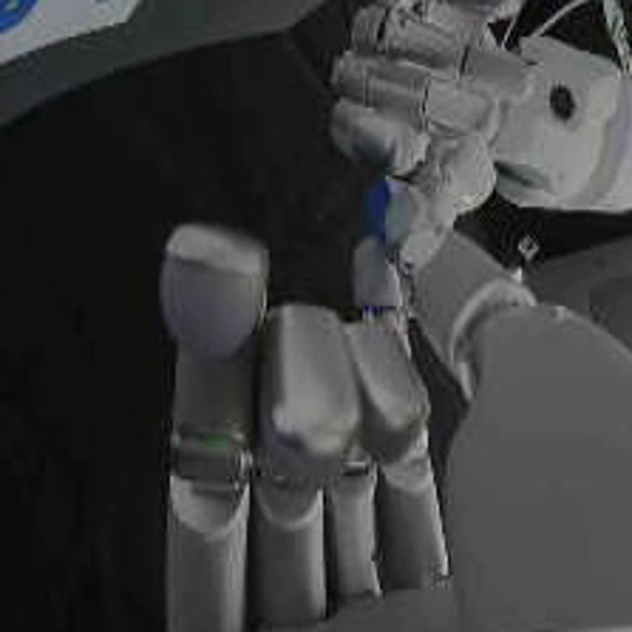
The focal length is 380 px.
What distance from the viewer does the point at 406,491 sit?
10.7 cm

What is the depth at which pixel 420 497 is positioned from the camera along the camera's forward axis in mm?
107

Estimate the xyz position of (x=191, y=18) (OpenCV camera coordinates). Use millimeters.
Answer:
(-164, -275, 407)

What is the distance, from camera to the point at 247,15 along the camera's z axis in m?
0.506

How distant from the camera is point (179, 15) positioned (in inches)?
15.11

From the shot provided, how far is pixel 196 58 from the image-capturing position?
859mm

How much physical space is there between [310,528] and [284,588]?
0.014m

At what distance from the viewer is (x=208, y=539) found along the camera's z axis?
76 mm

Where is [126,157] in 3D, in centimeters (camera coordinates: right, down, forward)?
(-37.3, -23.9, 69.1)

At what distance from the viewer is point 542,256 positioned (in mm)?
2348

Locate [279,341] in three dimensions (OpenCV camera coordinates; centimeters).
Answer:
(-0.7, 0.4, 7.7)

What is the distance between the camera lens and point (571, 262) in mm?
2134

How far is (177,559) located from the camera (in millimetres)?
77
